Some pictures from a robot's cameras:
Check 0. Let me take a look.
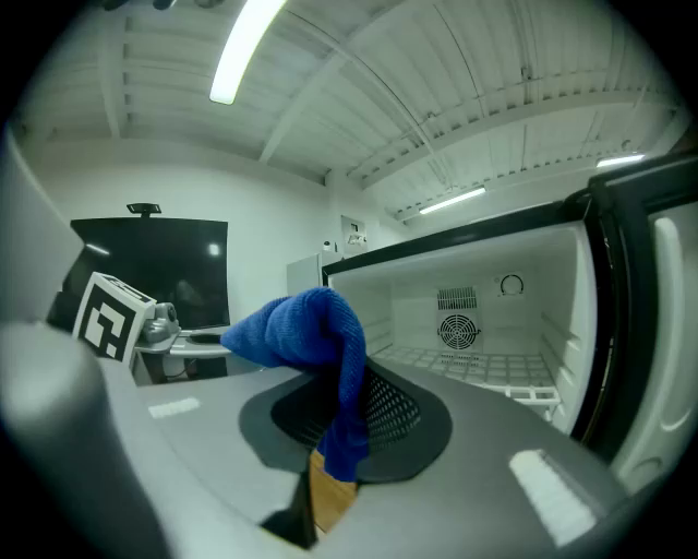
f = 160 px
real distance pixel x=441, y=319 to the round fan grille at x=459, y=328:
5.1 cm
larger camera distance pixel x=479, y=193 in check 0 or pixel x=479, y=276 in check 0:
pixel x=479, y=193 in check 0
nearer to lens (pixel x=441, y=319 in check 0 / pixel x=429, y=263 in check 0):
pixel x=429, y=263 in check 0
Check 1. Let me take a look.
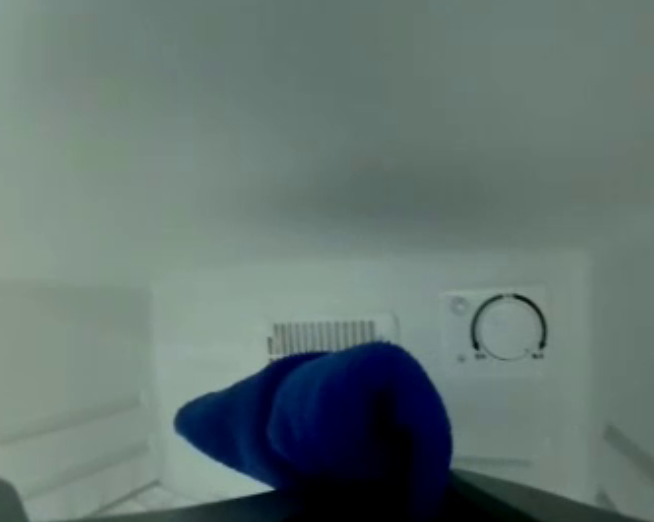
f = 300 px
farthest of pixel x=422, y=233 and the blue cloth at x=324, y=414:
pixel x=422, y=233
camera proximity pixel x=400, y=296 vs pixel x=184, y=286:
pixel x=400, y=296
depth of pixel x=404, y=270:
17.6 cm
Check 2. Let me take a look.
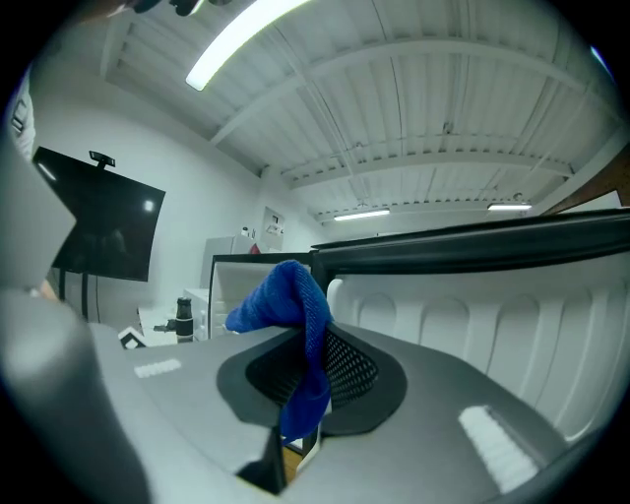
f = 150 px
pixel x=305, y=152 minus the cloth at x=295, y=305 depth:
193.4 cm
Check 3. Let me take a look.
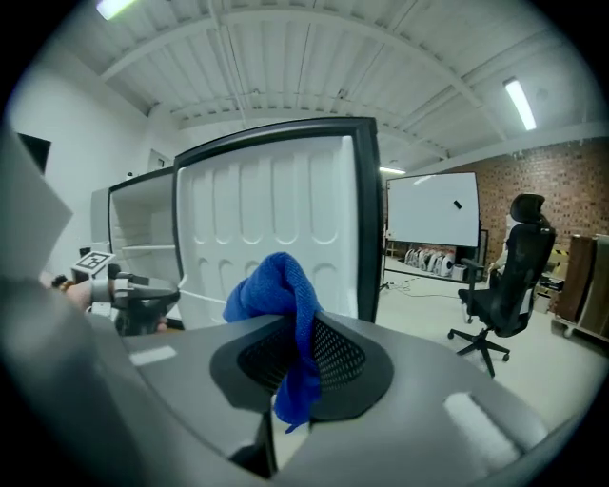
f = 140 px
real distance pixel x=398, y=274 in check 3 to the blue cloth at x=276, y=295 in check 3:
332.9 cm
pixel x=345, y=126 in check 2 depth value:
152.1 cm
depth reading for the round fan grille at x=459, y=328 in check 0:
32.3 cm
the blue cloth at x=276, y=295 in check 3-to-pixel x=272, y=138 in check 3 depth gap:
10.7 cm
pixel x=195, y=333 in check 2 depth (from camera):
61.0 cm
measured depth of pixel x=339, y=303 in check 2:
14.4 cm
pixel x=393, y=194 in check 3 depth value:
183.1 cm
